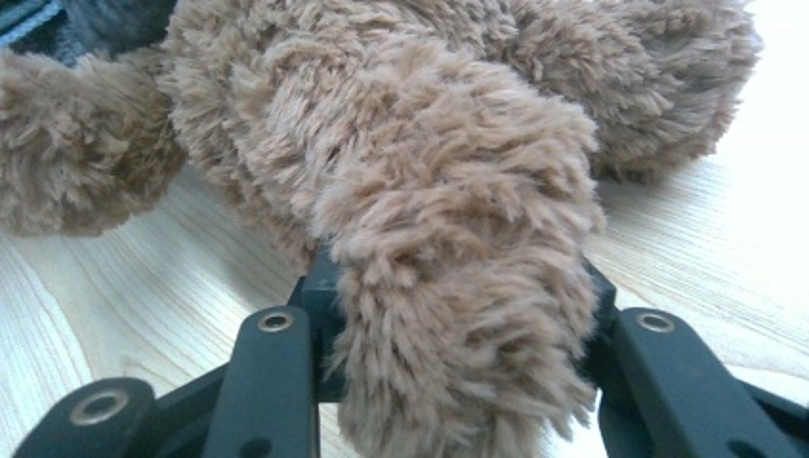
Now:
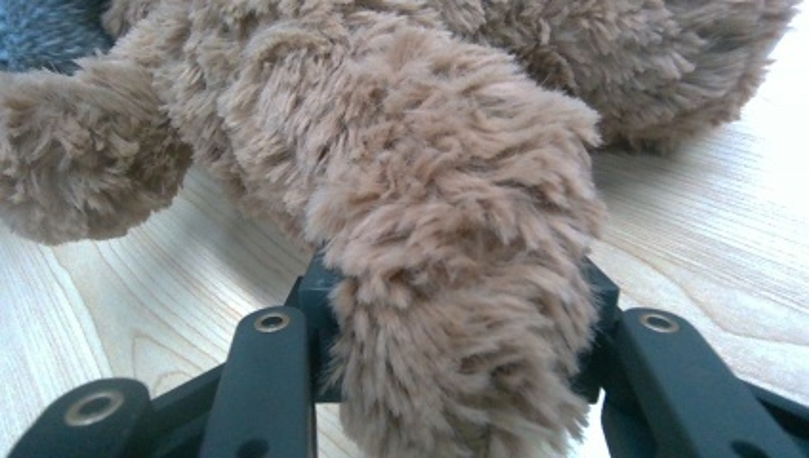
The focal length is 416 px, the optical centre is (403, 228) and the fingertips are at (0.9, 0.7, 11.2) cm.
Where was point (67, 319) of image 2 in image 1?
[54, 346]
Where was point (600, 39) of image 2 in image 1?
[587, 78]
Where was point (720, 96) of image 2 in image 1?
[697, 131]
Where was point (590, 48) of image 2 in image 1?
[579, 86]
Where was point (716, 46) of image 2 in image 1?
[691, 87]
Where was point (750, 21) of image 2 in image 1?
[720, 66]
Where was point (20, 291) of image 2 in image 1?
[3, 316]
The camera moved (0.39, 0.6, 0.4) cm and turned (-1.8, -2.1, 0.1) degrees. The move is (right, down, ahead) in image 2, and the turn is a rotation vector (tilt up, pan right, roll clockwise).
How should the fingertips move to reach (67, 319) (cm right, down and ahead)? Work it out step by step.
Same point in image 1: (54, 346)
Lens distortion: small
Without the rotation = (54, 346) rotated by (1.8, 2.1, -0.1) degrees = (82, 329)
Shift in x = 82 - 67 = 15 px
Pixels from centre = 82 - 403 = -321 px
Depth = (focal length × move right - pixels from centre × move ahead) / shift = (416 × 0.39 - (-321) × 0.4) / 15 = (162.24 - (-128.4)) / 15 = 290.64 / 15 = 19.4 cm
Right of the camera ≈ -15.9 cm
Down from the camera ≈ 4.3 cm
Offset = (right, down, depth) - fingertips = (-15.9, 4.3, 19.4) - (0.9, 0.7, 11.2) = (-16.8, 3.6, 8.2) cm
Would the fingertips close on that exact spot? no
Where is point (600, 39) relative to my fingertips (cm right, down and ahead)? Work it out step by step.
Same point in image 1: (587, 78)
Lens distortion: small
Without the rotation = (587, 78) rotated by (1.8, 2.1, -0.1) degrees = (608, 60)
Shift in y = 60 - 39 = 21 px
Pixels from centre = 60 - 228 = -168 px
Depth = (focal length × move down - pixels from centre × move ahead) / shift = (416 × 0.6 - (-168) × 0.4) / 21 = (249.6 - (-67.2)) / 21 = 316.8 / 21 = 15.1 cm
Right of the camera = (x - centre x) × depth / focal length = (600 - 403) × 15.1 / 416 = 7.2 cm
Down from the camera = (y - centre y) × depth / focal length = (39 - 228) × 15.1 / 416 = -6.9 cm
Offset = (right, down, depth) - fingertips = (7.2, -6.9, 15.1) - (0.9, 0.7, 11.2) = (6.3, -7.6, 3.9) cm
Would the fingertips close on that exact spot? no
